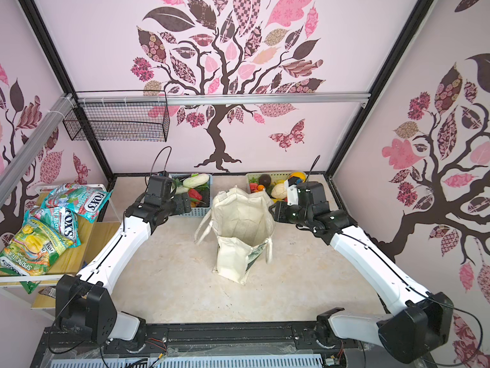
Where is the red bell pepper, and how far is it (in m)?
(192, 192), 1.063 m
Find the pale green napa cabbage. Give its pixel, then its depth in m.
(194, 180), 1.071 m
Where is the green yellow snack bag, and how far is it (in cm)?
(37, 243), 55.0 cm
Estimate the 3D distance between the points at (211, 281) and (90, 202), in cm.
51.3
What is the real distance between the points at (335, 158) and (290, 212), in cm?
67.7
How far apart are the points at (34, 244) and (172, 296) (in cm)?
48.6
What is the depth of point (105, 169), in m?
1.188
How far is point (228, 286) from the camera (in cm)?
87.0
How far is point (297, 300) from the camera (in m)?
0.837
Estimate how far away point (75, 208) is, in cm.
61.1
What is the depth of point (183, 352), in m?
0.737
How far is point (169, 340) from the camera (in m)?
0.764
